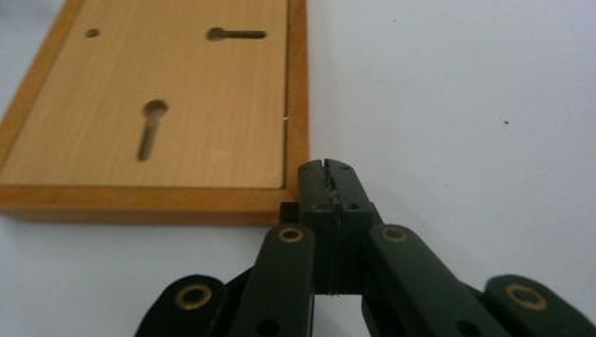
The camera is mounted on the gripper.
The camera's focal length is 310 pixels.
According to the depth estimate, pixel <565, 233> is 124 mm from the camera.
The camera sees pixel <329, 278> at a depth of 75 mm.
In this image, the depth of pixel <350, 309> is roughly 111 mm.
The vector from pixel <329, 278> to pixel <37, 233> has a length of 121 mm.
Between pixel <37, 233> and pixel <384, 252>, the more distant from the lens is pixel <37, 233>.
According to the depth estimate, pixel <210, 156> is 114 mm from the camera.
